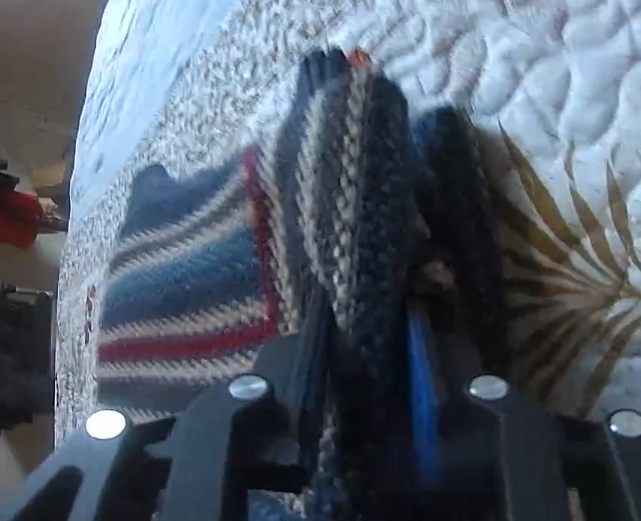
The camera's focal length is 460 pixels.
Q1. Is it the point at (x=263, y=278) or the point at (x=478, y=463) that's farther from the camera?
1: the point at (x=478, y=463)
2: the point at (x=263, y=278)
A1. 2

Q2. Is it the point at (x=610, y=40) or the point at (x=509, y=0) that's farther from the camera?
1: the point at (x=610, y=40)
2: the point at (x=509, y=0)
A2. 2

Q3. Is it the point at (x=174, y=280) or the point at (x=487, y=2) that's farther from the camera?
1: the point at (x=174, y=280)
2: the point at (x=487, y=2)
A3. 1

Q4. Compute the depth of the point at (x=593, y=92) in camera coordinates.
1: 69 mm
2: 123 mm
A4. 2

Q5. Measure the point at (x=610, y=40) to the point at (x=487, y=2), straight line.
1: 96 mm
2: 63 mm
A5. 2

